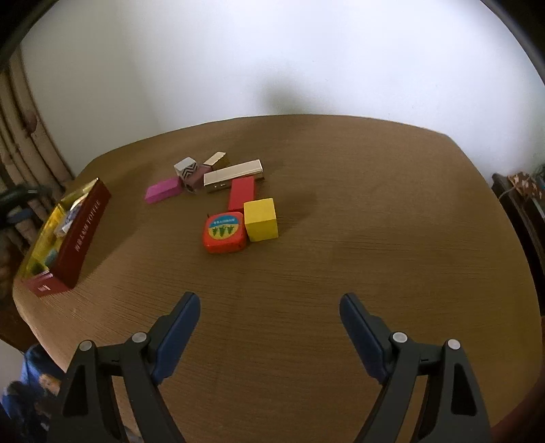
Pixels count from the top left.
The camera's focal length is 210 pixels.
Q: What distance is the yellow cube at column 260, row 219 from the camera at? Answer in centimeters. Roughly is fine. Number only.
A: 21
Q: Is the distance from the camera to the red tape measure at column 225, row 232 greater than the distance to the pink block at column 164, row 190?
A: No.
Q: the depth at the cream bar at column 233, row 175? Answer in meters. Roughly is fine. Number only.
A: 0.28
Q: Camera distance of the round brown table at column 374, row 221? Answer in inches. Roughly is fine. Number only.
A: 9
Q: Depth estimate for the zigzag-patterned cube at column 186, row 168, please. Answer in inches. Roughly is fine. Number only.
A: 12
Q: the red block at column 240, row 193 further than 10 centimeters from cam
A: Yes.
